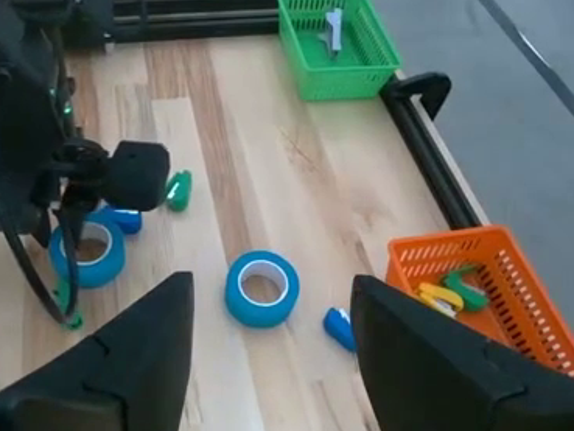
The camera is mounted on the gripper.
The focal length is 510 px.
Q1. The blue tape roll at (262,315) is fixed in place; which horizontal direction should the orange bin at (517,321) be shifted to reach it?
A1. Left.

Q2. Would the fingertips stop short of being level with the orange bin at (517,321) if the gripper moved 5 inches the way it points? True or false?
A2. True.

